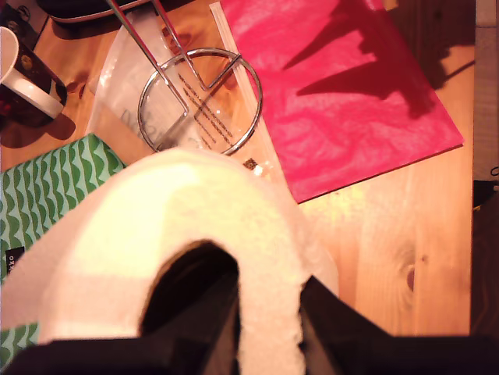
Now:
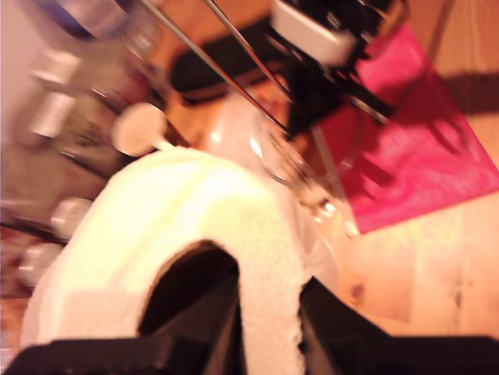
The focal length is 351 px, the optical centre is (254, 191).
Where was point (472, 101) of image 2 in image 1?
[424, 41]
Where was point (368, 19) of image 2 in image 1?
out of view
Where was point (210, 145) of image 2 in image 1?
[97, 89]
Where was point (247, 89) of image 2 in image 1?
[147, 15]
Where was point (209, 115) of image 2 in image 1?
[95, 48]
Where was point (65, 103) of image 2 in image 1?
out of view
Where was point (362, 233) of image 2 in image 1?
[297, 202]
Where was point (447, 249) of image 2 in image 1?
[397, 219]
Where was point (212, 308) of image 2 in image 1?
on the gripper
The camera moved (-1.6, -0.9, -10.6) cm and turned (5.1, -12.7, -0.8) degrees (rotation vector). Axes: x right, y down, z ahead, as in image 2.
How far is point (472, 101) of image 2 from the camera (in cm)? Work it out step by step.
Match in image 1: (424, 41)
Lens distortion: small
Corrected for the turn = (424, 41) rotated by (-5.1, 12.7, 0.8) degrees = (527, 61)
Shift in x = 527 - 472 = 55 px
Pixels from centre = 527 - 254 = 273 px
Depth = (focal length * move right - pixels from centre * move ahead) / shift = (351 * (-1.6) - 273 * (-10.6)) / 55 = (-561.6 - (-2893.8)) / 55 = 2332.2 / 55 = 42.4 cm
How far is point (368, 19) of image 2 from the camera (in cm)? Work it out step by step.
Match in image 1: out of view, so can't triangulate
Estimated depth ≈ 31.6 cm
